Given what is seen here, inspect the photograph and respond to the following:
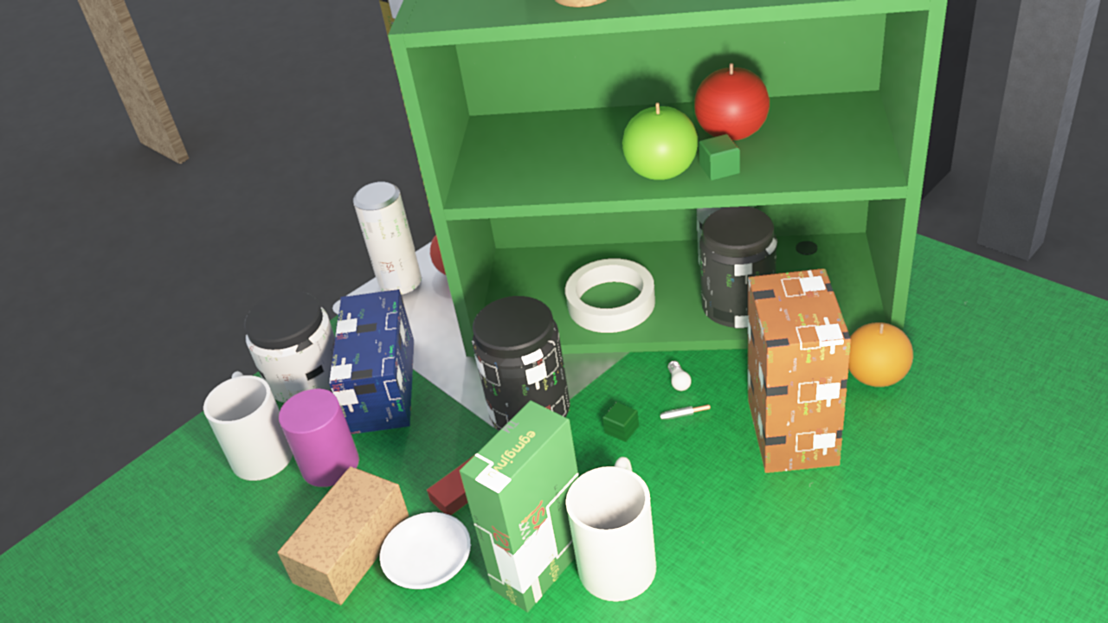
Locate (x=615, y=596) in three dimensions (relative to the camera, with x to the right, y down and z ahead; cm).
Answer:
(5.3, 24.5, 89.5)

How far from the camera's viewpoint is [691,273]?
1.197 m

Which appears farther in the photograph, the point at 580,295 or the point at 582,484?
the point at 580,295

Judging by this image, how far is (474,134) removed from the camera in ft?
3.690

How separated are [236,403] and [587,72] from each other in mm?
503

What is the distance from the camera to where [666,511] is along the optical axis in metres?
0.965

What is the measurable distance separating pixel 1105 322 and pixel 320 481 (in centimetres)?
82.0

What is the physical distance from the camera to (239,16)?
13.886 feet

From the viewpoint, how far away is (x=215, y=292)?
2842 millimetres

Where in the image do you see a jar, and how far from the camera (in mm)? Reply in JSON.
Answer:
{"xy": [291, 343], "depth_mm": 1077}

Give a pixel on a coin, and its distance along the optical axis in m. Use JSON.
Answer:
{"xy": [806, 247], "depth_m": 1.204}

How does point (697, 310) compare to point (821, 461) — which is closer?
point (821, 461)

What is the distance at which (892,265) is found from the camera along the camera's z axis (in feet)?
3.443

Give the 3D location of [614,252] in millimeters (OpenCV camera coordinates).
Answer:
(72, -71, 1245)

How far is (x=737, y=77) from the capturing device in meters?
1.015

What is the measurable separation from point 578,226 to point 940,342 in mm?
428

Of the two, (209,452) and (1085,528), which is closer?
(1085,528)

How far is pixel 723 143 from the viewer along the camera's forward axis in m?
1.000

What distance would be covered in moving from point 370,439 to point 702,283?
0.387 metres
